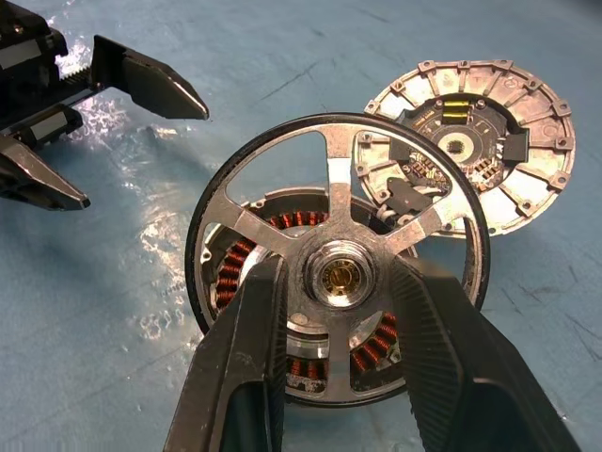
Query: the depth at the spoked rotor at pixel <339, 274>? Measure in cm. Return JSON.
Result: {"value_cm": 9.7}
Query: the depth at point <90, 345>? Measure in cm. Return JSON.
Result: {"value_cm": 16.3}
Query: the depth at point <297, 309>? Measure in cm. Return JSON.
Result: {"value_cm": 9.9}
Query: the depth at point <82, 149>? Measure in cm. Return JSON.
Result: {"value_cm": 22.3}
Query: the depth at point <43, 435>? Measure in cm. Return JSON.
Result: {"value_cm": 14.5}
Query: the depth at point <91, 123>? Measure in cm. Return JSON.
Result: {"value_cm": 23.5}
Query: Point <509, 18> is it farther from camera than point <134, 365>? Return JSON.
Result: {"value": true}
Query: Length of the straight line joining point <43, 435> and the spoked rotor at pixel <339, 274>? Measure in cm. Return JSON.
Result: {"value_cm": 14.1}
